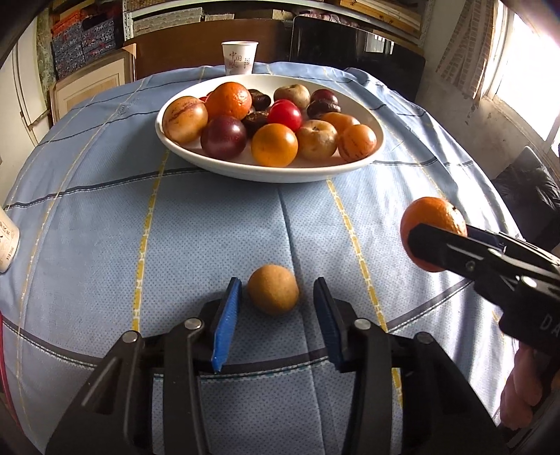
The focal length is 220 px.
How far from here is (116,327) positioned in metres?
0.100

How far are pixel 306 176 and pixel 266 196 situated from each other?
4.1 cm

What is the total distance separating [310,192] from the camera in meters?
0.182

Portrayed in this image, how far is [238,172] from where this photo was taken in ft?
0.467

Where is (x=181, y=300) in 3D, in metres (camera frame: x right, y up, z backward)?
(-0.059, -0.043, -0.119)

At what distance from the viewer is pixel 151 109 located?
0.263 metres

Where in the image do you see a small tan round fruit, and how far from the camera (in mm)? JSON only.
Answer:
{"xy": [273, 289], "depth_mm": 108}

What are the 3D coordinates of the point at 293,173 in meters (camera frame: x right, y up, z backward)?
(0.011, 0.038, -0.140)

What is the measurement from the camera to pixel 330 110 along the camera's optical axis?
21.3 cm

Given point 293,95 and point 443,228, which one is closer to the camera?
point 443,228

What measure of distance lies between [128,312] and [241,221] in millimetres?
104

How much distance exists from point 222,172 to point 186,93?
0.167m

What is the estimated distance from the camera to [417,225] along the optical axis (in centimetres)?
9.5

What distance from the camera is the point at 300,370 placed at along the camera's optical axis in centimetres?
10.3

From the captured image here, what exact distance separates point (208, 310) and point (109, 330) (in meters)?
0.085

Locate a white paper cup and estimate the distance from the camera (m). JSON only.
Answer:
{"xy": [239, 58], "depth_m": 0.312}

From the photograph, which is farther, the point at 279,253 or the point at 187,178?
the point at 187,178

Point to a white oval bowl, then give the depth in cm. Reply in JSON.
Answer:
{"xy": [368, 159], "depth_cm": 15.9}

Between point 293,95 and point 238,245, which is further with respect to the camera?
point 293,95

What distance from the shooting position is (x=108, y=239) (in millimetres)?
134
